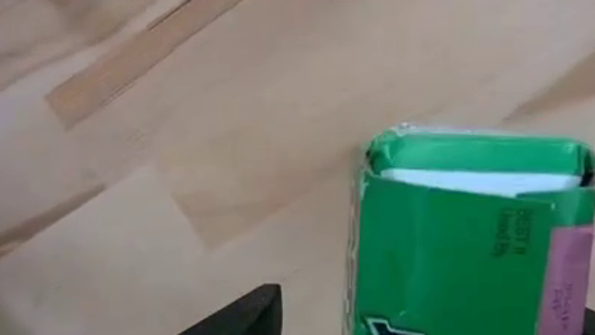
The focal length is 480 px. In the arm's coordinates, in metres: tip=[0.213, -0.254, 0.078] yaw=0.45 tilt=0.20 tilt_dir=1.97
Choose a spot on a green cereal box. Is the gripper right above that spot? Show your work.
Green cereal box: pixel (475, 200)
Going straight down, the gripper lands at: (406, 308)
Gap right in the image ≈ 0.007 m
Gap up in the image ≈ 0.028 m
Image right, in the arm's axes = (cos(yaw), sin(yaw)) = (cos(0.45), sin(0.45)) = (0.900, 0.435)
Image up, in the arm's axes = (-sin(yaw), cos(yaw)) = (-0.435, 0.900)
Move = gap right × image right + gap up × image up = 0.007 × (0.900, 0.435) + 0.028 × (-0.435, 0.900) = (-0.006, 0.028) m
Goal = tip + move = (0.213, -0.254) + (-0.006, 0.028) = (0.207, -0.226) m
Length of the move = √((-0.006)² + 0.028²) = 0.029 m
Lined up (within 0.02 m)? 0.029 ≥ 0.02, so no
